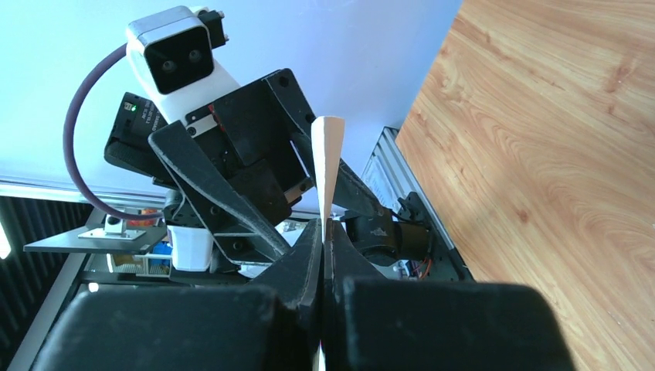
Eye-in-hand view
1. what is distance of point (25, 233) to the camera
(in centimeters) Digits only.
233.6
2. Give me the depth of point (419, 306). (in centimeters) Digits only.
3.2
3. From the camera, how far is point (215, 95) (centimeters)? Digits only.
23.3
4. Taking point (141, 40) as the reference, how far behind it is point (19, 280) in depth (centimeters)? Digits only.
213.5
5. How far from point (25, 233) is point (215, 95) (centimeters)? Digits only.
296.8
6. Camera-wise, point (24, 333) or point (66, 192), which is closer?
point (66, 192)
